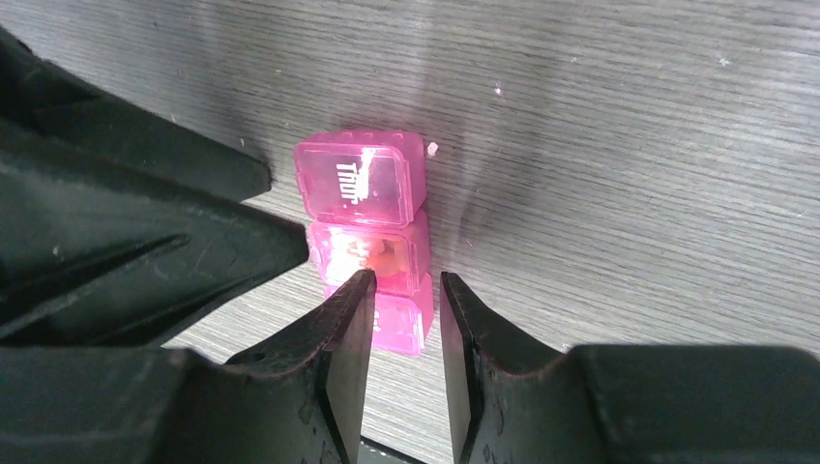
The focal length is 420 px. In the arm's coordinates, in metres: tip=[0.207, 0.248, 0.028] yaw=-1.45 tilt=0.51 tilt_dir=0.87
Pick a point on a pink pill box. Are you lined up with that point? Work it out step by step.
Pink pill box: pixel (351, 248)
Spot straight below the gripper: (403, 280)
Error right in the picture ≈ -0.019 m
Error up in the picture ≈ 0.012 m
Picture right, in the arm's axes = (cos(yaw), sin(yaw)) = (cos(-1.45), sin(-1.45)) = (0.121, -0.993)
Picture up, in the arm's axes = (-sin(yaw), cos(yaw)) = (0.993, 0.121)
Move = error right · picture right + error up · picture up = -0.019 · (0.121, -0.993) + 0.012 · (0.993, 0.121) = (0.010, 0.020) m
New position = tip + move = (0.207, 0.248) + (0.010, 0.020) = (0.217, 0.268) m
Length of the move = √(0.010² + 0.020²) = 0.022 m
Lined up (within 0.02 m)? 0.022 ≥ 0.02, so no
